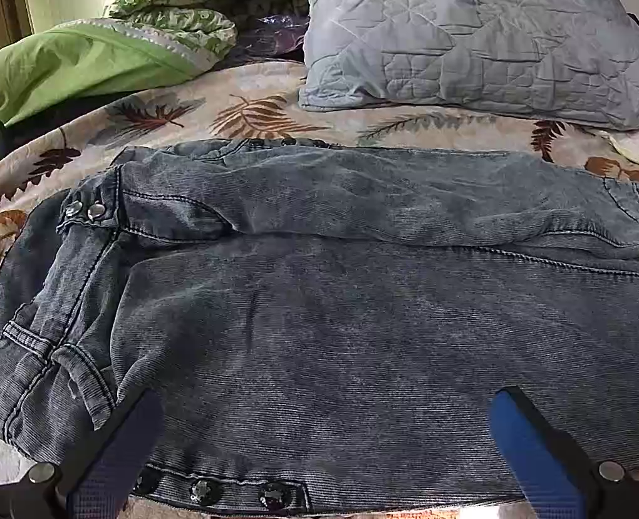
Operator: Would you say pixel column 289, row 477 is behind pixel column 309, row 417, depth-wise, from the camera's view? Reply YES or NO.
Robot: NO
Operator: Would you say pixel column 90, row 82 is behind pixel column 285, row 369, depth-wise, from the camera's view? Reply YES or NO.
Robot: YES
Operator: Would you say pixel column 115, row 83 is behind pixel column 129, row 314, depth-wise, from the camera's view? Reply YES or NO.
Robot: YES
Operator: Check whether the distance from the camera to pixel column 458, row 196 is below 20 cm. Reply YES or NO.
Robot: NO
Operator: Please compute the straight-line distance between pixel column 458, row 196 and pixel column 289, row 477.
Robot: 24.4 cm
